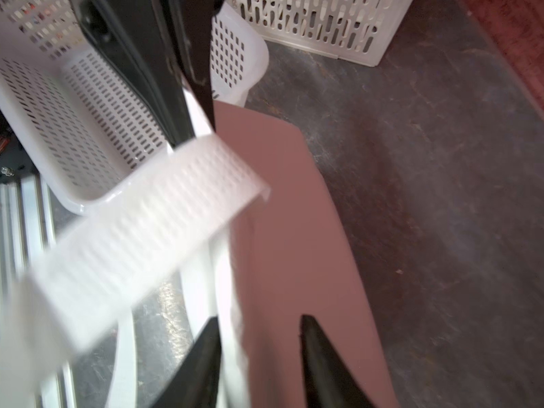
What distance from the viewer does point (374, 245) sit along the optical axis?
12.20 inches

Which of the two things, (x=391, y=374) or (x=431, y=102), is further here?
(x=431, y=102)

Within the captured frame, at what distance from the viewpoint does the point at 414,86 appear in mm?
358

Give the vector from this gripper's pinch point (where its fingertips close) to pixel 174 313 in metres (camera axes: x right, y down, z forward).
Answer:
(-0.122, 0.084, 0.195)

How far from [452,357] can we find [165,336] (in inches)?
13.63

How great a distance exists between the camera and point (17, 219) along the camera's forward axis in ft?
1.038

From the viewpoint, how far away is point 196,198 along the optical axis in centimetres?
6.1

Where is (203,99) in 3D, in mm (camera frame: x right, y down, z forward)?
(-26, -37, 85)

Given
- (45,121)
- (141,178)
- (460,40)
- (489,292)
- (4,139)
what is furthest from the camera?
(460,40)

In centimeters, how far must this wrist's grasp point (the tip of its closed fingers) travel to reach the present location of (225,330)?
2.7

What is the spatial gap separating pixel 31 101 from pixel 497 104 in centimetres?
63.1

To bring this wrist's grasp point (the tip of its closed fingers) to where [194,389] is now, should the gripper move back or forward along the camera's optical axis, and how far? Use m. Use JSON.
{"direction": "back", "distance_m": 0.043}

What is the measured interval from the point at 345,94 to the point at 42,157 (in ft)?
1.284

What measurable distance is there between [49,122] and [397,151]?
1.507 feet

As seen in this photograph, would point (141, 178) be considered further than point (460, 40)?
No

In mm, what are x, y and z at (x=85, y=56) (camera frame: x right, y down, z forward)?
(-317, -233, 364)

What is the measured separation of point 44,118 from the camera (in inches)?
10.21

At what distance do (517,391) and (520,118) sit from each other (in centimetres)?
32.7

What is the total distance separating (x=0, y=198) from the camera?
320mm

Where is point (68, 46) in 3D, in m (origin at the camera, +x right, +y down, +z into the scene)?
(-0.337, -0.244, 0.353)

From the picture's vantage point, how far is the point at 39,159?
0.722ft

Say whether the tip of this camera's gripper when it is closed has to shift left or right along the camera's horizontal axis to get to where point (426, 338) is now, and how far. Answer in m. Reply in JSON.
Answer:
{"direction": "right", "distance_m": 0.189}

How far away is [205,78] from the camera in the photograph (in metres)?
0.083

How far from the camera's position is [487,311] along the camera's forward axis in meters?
0.294

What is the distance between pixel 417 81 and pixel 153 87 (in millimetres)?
410

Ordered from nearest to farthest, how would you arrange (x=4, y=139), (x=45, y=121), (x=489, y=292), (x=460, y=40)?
(x=45, y=121) → (x=489, y=292) → (x=4, y=139) → (x=460, y=40)

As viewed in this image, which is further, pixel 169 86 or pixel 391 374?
pixel 391 374
